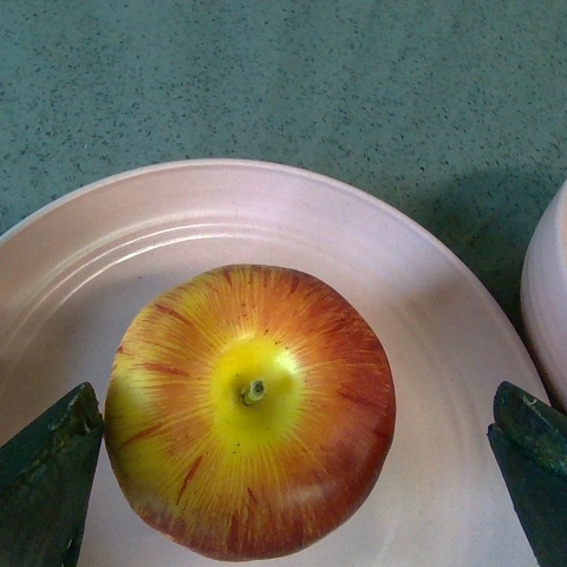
The up/down move of the end effector in its own frame that lines it up with the bowl at pixel [561, 247] is 0.012m up.
Depth-wise, along the approach, the plate at pixel [31, 321] lies in front of the fingers by 0.054m.
Relative to the gripper's fingertips, the apple at pixel [249, 412] is positioned 0.008m left, 0.000m down and 0.007m back.
In the photo, the bowl at pixel [561, 247] is found to the right of the gripper.
